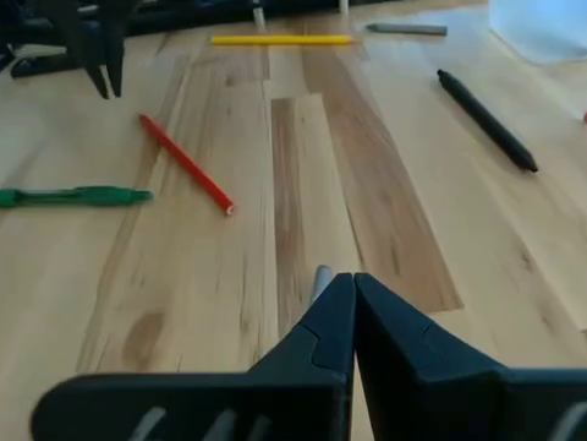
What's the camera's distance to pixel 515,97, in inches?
11.8 inches, roughly.
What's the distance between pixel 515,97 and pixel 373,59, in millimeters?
Best guess: 137 millimeters.
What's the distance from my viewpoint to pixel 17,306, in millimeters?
Depth: 218 millimeters.
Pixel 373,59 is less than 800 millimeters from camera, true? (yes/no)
Yes
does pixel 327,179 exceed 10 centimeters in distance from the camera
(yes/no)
Yes
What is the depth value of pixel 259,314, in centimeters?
Somewhere near 19.3 centimeters.
